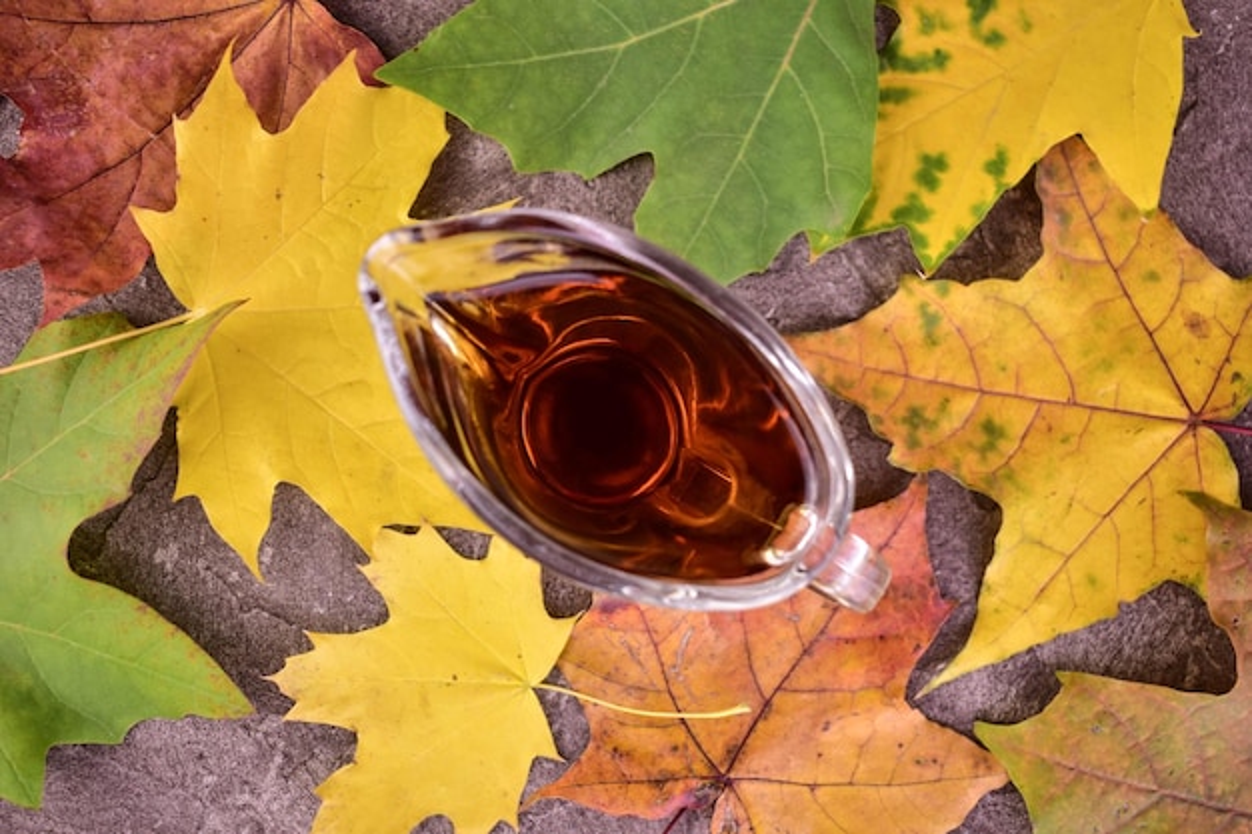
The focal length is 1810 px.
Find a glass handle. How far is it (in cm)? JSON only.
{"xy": [855, 577], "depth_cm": 41.5}
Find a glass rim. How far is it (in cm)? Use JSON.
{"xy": [715, 305], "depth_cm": 40.0}
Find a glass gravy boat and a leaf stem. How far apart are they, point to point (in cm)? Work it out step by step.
Glass gravy boat: at (617, 411), depth ≈ 42.9 cm
Leaf stem: at (645, 713), depth ≈ 46.7 cm
Offset across the image ≈ 7.8 cm
Depth offset = 46.7 − 42.9 = 3.8 cm
Total distance = √(offset across the image² + depth offset²) = √(7.8² + 3.8²) = 8.7 cm
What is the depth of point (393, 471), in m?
0.455
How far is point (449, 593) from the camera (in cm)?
46.3
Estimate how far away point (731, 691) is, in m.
0.464
